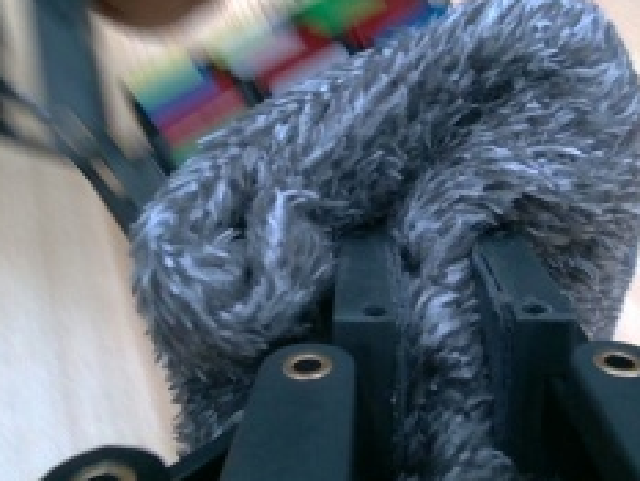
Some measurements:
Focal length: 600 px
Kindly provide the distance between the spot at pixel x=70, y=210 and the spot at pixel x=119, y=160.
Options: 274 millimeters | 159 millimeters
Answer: 159 millimeters
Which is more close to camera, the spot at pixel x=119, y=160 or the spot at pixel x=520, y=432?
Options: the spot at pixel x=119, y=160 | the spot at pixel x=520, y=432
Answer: the spot at pixel x=520, y=432
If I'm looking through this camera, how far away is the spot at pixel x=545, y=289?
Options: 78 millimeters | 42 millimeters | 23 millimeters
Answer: 78 millimeters
